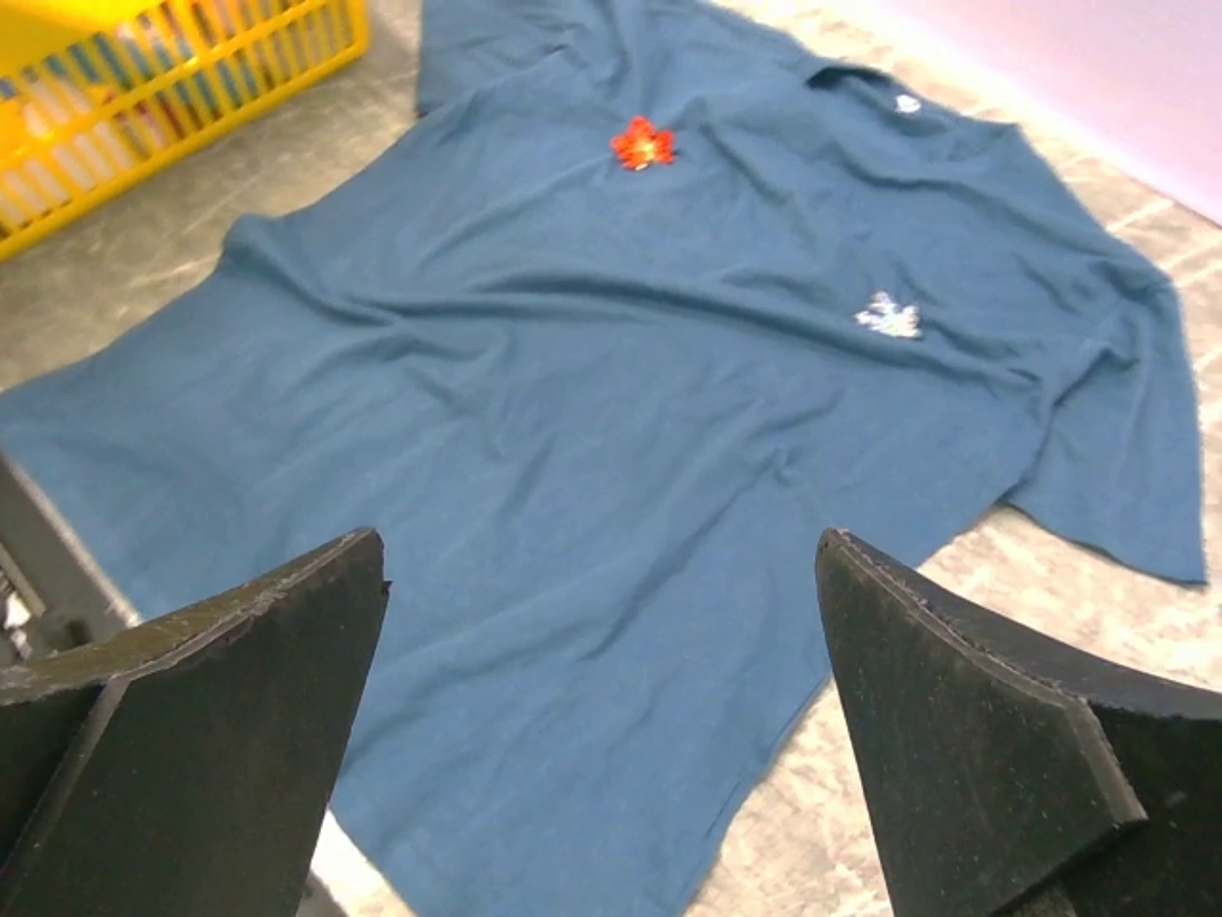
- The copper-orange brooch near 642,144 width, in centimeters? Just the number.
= 4.6
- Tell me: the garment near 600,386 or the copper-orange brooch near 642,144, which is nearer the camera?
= garment
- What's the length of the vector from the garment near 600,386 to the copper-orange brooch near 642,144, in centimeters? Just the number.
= 21.5
